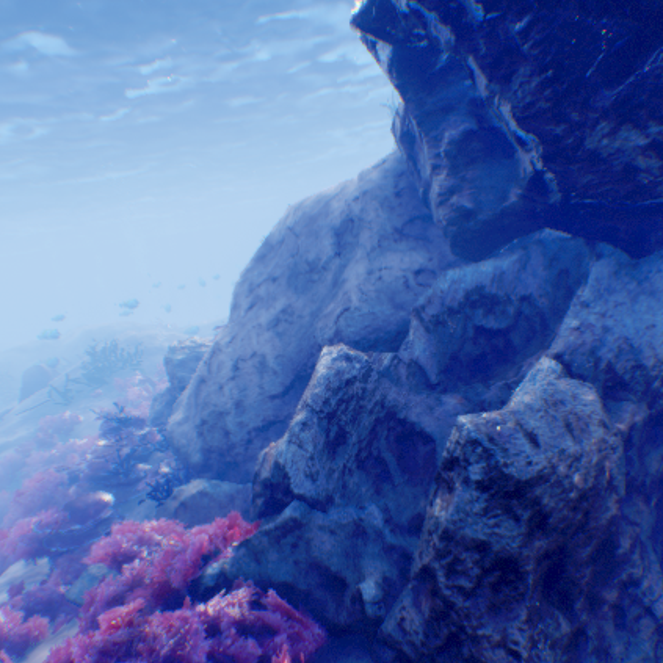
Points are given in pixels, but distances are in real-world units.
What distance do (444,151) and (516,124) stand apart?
57.6 inches

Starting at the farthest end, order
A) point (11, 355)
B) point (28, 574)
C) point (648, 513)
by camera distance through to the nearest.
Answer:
point (11, 355), point (28, 574), point (648, 513)

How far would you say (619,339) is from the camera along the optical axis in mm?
4767

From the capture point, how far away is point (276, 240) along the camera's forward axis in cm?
896

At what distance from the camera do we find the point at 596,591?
4024 millimetres

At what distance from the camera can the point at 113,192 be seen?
4458cm

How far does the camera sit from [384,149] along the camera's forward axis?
49273 mm

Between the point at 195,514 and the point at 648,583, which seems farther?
the point at 195,514

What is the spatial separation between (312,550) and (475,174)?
15.2ft

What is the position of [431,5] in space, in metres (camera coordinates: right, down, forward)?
(0.87, -2.75, 4.63)

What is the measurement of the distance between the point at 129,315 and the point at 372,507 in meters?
25.3

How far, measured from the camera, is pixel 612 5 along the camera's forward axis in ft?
13.2

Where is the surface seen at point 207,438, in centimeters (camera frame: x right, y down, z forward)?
(-201, 178, 811)

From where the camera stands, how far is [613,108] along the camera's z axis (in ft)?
14.3

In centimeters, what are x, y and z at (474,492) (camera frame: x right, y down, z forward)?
(106, 120, 355)

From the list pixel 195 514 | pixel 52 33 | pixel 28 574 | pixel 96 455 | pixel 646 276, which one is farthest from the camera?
pixel 52 33

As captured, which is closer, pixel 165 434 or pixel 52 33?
pixel 165 434

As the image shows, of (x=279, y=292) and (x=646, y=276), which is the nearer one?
(x=646, y=276)

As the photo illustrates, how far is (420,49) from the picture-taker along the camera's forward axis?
5.80 m

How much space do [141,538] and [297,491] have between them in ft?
7.98

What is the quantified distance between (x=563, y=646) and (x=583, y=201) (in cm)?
402

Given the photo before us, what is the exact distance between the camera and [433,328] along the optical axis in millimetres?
5875

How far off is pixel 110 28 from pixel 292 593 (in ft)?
58.4
